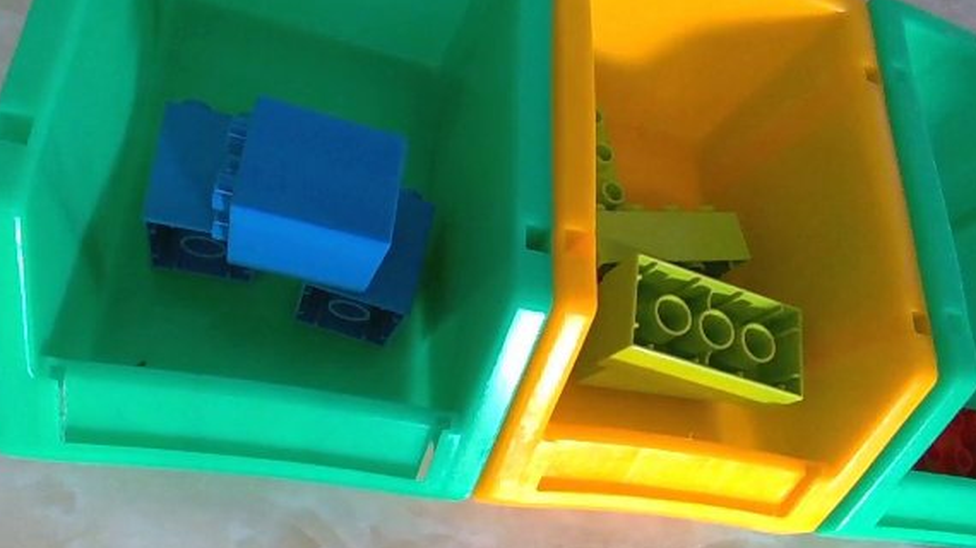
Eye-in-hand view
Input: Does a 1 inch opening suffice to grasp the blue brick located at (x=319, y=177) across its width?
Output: no
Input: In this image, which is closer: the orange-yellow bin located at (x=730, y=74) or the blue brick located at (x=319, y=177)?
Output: the blue brick
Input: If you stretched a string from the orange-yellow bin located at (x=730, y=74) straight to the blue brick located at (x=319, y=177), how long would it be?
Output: 181 millimeters
